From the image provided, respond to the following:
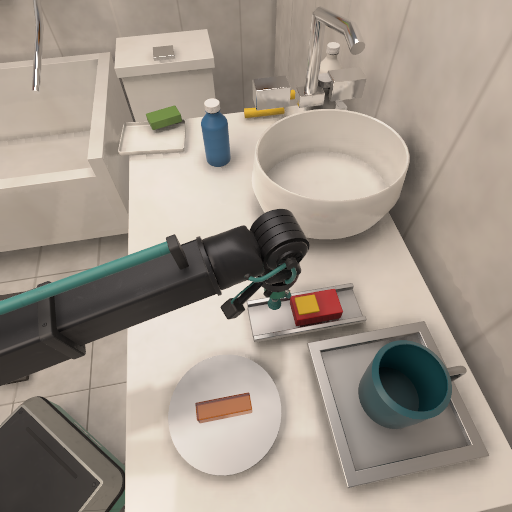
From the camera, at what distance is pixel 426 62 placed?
728mm

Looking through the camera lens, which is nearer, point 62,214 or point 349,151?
point 349,151

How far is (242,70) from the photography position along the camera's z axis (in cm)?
202.9

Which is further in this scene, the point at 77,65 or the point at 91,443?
the point at 77,65

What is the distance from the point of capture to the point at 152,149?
1.009 metres

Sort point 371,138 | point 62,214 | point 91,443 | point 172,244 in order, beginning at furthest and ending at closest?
1. point 62,214
2. point 91,443
3. point 371,138
4. point 172,244

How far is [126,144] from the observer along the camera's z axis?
3.353 feet

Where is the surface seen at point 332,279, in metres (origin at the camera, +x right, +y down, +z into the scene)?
(0.163, 0.050, 0.773)

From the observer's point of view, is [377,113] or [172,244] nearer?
[172,244]

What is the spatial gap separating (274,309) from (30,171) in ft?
5.821

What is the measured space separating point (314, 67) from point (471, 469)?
0.805m

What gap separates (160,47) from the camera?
1.431 m

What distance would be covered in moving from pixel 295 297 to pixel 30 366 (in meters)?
0.439

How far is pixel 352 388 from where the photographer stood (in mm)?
632

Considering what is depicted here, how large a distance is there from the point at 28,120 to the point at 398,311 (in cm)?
208.7

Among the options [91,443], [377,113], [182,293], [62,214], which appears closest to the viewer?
[182,293]

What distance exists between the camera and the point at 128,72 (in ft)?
4.588

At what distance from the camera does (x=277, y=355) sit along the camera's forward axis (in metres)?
0.682

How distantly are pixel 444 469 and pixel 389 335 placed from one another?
221 mm

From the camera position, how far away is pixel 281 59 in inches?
73.42

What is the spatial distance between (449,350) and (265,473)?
40.2 centimetres

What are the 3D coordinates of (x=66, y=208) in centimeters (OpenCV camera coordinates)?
(-79.2, -19.9, 151.9)

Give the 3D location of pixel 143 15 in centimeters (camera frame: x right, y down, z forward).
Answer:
(-53.3, -114.0, 172.3)
